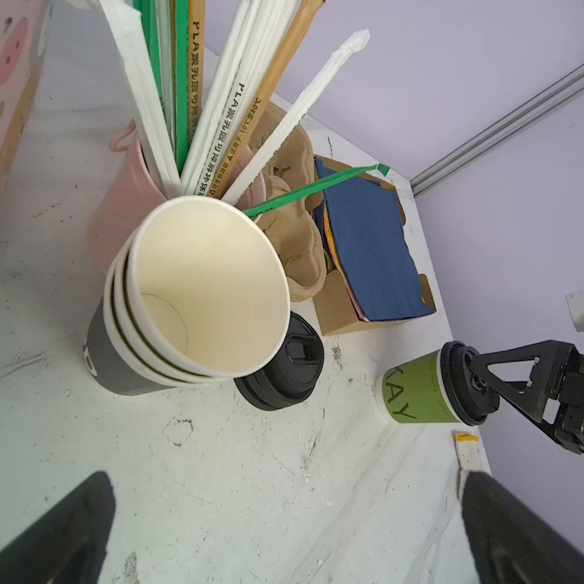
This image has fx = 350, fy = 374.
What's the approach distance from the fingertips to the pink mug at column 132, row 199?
15.7 centimetres more.
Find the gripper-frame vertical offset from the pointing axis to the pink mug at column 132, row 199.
Move the gripper 4.0 centimetres up.
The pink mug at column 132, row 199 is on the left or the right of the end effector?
left
